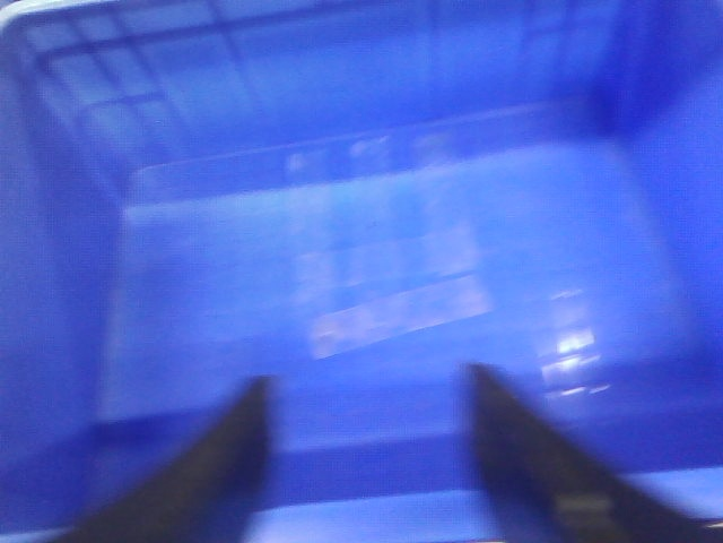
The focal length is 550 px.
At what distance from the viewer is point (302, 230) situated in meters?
0.44

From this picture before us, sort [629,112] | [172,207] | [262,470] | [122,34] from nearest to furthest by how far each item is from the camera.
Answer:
[262,470] < [122,34] < [629,112] < [172,207]

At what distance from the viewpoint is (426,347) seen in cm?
38.8

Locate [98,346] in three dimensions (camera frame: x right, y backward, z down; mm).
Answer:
(-186, -402, 63)

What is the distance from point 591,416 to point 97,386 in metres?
0.38

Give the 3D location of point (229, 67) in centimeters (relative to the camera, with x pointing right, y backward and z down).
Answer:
(-9.1, -39.8, -13.6)

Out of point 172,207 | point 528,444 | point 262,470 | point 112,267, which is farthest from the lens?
point 172,207

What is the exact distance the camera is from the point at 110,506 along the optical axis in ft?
0.26

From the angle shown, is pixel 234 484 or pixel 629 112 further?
pixel 629 112

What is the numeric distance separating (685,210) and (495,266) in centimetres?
12.2

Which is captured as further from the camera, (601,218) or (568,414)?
(601,218)

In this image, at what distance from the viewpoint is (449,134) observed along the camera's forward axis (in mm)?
458

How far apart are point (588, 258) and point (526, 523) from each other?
0.32 metres

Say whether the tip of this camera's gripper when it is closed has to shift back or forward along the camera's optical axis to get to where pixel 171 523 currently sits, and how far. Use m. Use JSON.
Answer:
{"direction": "back", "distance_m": 0.022}

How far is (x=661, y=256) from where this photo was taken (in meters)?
0.38

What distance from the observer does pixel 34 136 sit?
1.207 feet

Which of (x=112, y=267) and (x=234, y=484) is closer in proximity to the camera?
(x=234, y=484)

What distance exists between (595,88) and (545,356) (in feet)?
0.72

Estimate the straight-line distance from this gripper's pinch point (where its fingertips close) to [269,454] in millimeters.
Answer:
38

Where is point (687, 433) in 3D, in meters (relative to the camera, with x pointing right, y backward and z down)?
(0.198, -0.337, 0.105)

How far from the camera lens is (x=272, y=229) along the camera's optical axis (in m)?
0.44

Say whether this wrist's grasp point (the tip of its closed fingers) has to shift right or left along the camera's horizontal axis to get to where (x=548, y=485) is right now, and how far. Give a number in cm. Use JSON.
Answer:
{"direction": "right", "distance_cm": 3.0}

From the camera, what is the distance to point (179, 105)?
427 millimetres

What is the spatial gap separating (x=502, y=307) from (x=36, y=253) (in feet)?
1.01

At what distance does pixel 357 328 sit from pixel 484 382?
27.2 cm

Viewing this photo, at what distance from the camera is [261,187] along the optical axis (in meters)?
0.46

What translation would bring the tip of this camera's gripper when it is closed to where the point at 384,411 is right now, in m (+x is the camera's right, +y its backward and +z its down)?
(0.015, -0.254, 0.069)
